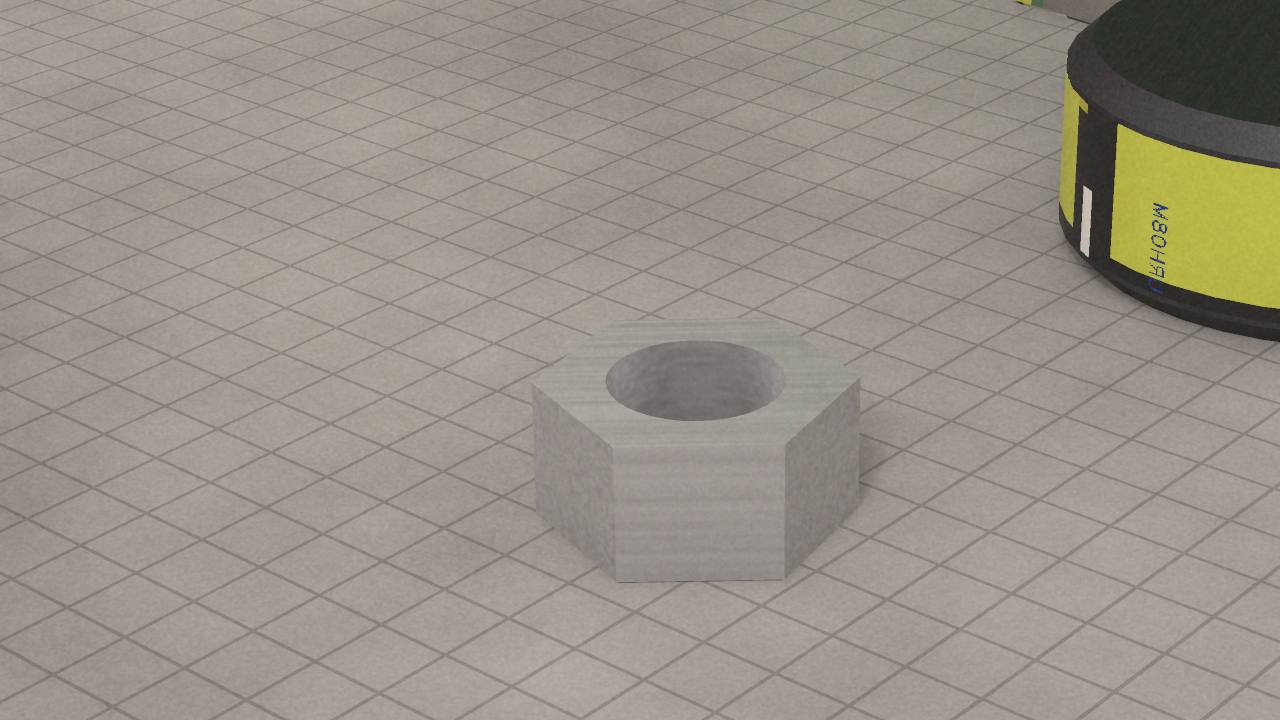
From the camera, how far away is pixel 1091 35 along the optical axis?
47.2cm

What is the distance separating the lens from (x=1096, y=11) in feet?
1.889

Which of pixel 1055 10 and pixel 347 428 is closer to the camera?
pixel 347 428

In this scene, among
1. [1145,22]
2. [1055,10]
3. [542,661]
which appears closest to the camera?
[542,661]

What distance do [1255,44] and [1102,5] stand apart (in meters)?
0.110

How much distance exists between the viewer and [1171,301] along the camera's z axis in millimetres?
452

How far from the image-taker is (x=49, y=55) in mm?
574

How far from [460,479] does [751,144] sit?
0.133 meters

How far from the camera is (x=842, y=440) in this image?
394 millimetres

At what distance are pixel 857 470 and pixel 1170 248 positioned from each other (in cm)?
7.7

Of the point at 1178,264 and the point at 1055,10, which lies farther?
the point at 1055,10

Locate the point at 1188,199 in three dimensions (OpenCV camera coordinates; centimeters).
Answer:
(8.3, -2.4, 44.3)

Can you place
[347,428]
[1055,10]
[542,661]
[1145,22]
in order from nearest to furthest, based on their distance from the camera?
[542,661], [347,428], [1145,22], [1055,10]

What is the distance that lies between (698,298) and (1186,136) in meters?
0.081

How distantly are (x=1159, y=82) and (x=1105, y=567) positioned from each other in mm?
96

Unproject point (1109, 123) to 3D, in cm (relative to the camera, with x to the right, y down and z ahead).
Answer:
(7.2, -3.6, 45.2)

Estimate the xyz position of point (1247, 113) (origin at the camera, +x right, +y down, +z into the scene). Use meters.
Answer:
(0.091, -0.037, 0.440)

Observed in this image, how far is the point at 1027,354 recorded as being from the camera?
1.466ft

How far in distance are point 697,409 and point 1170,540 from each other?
0.068 meters

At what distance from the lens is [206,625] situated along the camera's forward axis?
1.245 ft

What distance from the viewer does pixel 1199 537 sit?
0.395m

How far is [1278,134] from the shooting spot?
0.434m
